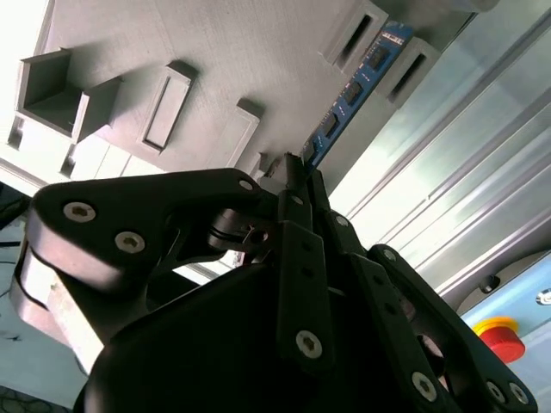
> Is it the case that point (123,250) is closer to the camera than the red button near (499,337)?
Yes
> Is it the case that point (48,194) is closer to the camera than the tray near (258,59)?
Yes
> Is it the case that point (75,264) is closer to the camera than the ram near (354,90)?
Yes
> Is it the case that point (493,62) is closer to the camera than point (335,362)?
No
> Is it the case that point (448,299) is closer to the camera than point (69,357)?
Yes
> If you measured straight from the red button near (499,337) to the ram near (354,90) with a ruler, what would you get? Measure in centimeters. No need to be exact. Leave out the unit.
23
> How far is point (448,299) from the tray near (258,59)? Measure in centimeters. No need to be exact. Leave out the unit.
26
